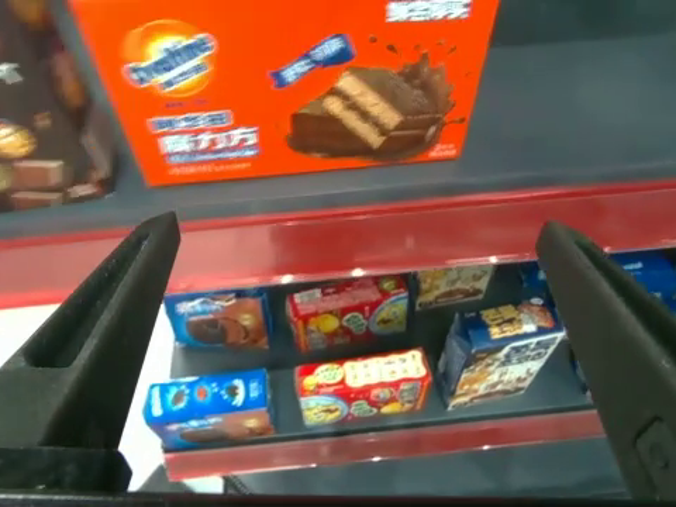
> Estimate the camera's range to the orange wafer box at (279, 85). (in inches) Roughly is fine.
6
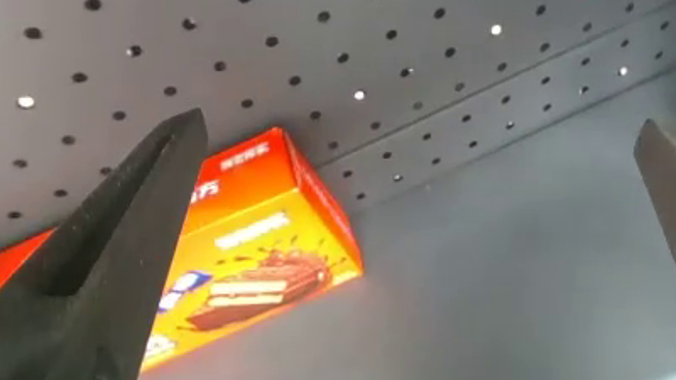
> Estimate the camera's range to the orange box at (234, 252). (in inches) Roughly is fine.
11
